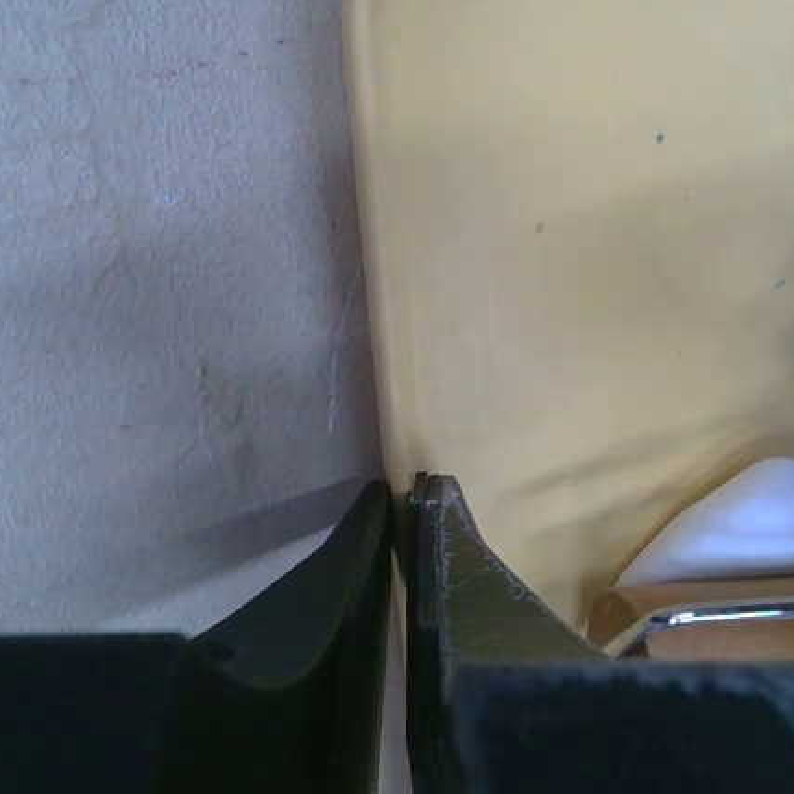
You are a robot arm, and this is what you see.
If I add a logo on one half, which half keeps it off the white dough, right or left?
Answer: left
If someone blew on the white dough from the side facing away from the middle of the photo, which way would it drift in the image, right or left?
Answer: left
